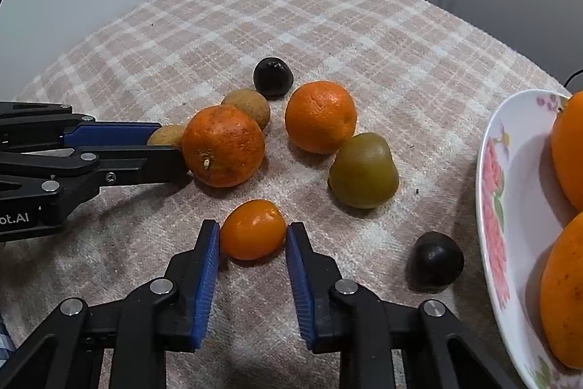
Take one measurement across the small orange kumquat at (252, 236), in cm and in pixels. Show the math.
True size ≈ 2.6 cm
Edges: (250, 261), (256, 199)
Size in pixels = √((256 - 250)² + (261 - 199)²) = 62 px
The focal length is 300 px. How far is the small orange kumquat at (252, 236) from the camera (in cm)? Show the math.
Distance = focal length × true size / size in pixels = 300 × 2.6 / 62 = 12.6 cm
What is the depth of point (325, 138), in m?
0.138
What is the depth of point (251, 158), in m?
0.135
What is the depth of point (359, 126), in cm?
16.2
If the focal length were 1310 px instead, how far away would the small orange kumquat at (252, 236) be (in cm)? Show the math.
Distance = focal length × true size / size in pixels = 1310 × 2.6 / 62 = 54.9 cm
